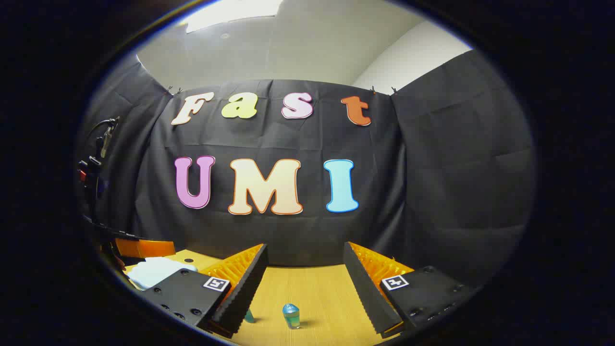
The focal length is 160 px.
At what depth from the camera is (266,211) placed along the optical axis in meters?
0.68

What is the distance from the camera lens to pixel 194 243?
613 millimetres

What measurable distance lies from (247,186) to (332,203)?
420 millimetres

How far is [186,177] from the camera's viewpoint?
630 mm

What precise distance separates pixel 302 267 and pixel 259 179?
1.830 feet

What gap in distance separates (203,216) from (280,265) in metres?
0.48

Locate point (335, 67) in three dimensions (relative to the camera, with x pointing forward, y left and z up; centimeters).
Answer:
(206.6, -49.8, 226.8)

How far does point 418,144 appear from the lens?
0.78 m

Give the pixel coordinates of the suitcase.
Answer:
[153, 271]

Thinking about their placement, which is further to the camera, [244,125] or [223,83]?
[223,83]

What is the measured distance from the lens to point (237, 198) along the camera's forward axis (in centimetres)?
66.7

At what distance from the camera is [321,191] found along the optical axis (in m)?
0.74

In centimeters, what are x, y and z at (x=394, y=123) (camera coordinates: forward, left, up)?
(97.1, -66.4, 46.7)

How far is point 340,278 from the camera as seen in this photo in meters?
0.55

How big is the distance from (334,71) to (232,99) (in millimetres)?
2322

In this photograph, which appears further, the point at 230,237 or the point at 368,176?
the point at 368,176

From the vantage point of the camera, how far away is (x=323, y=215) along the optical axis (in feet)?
2.33

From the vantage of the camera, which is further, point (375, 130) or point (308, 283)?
point (375, 130)

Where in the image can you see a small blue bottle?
(290,315)
